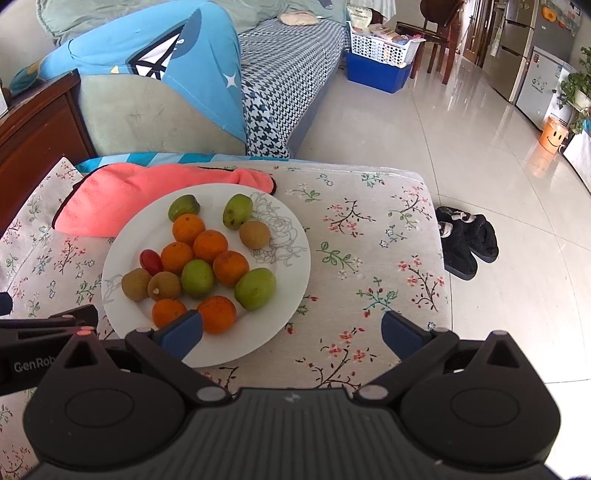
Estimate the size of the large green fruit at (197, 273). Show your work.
Actual size ≈ 3.2 cm
Edge pixels: (197, 259), (197, 297)
Size in the image = 297 - 259 = 38 px
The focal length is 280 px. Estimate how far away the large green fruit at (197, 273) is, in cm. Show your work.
Distance from the camera = focal length × actual size / size in the image = 280 × 3.2 / 38 = 23.6 cm
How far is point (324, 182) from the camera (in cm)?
33.9
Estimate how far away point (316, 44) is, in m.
0.840
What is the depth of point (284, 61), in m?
0.611
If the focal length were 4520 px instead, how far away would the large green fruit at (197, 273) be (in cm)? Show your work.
Distance from the camera = focal length × actual size / size in the image = 4520 × 3.2 / 38 = 380.6 cm
